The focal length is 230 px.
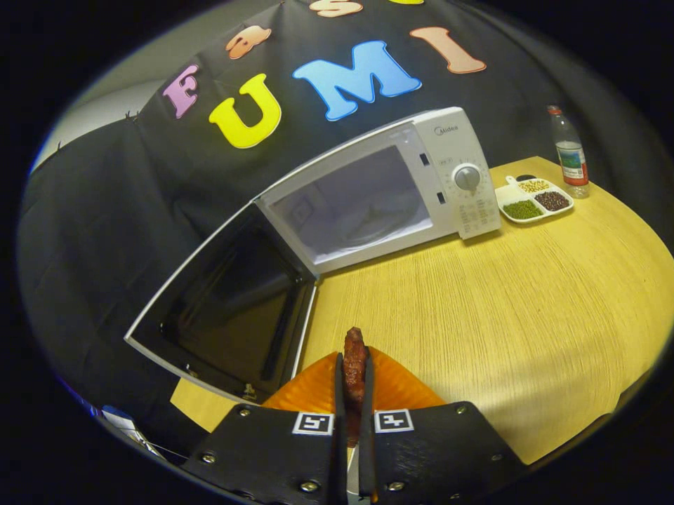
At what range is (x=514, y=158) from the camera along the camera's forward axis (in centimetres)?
52.4

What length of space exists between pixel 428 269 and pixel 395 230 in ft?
0.359

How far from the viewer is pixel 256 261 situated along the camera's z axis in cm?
34.1

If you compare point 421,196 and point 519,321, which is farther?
point 421,196

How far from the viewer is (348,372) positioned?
0.106 metres

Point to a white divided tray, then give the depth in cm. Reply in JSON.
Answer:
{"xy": [533, 200], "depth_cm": 30.1}

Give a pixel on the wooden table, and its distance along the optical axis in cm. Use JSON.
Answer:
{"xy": [515, 302], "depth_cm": 21.0}

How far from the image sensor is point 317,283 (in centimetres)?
47.9

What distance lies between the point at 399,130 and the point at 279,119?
0.614 metres

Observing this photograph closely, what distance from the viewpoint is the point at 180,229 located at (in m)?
0.881

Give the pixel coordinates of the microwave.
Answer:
(382,189)

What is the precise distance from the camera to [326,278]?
500 millimetres

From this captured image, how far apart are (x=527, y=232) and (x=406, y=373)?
1.108 feet

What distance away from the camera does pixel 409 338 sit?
0.881 feet

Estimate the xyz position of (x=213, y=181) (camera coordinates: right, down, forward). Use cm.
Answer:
(-52.9, -34.9, 83.3)

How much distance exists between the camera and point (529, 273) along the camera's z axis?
22.3 centimetres

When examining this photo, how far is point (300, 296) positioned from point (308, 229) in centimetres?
14.6

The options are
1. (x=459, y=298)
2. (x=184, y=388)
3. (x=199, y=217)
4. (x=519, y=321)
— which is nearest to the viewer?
(x=519, y=321)

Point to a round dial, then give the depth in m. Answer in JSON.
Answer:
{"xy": [467, 177], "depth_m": 0.265}

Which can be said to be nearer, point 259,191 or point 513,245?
point 513,245

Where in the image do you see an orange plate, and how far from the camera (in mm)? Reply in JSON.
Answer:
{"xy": [399, 389], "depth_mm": 83}

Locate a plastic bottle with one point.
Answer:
[570, 151]

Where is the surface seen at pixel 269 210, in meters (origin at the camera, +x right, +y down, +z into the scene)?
(-0.121, -0.087, 0.392)
